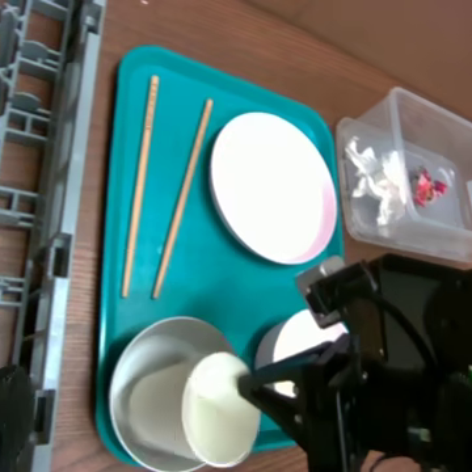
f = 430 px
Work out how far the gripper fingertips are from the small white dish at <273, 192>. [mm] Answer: 430 millimeters in a straight line.
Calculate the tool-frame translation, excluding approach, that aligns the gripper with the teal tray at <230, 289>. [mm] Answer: The in-plane displacement from the gripper axis to the teal tray at <230, 289> amounts to 9 millimeters left and 176 millimeters down.
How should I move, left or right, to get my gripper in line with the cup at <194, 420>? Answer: The cup at <194, 420>? left.
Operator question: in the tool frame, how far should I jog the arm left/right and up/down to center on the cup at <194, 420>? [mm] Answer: To line the gripper up with the cup at <194, 420> in its own frame, it should move 31 millimeters left and 177 millimeters down.
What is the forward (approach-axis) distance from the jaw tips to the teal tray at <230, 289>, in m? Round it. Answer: Roughly 0.31 meters.
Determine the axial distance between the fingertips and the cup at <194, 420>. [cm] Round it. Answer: 14 centimeters forward.
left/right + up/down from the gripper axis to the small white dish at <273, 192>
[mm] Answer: Move the gripper 42 millimeters right and 106 millimeters down.
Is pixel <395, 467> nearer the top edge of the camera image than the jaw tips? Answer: No.
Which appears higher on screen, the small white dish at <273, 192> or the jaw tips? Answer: In the frame, the small white dish at <273, 192> appears higher than the jaw tips.
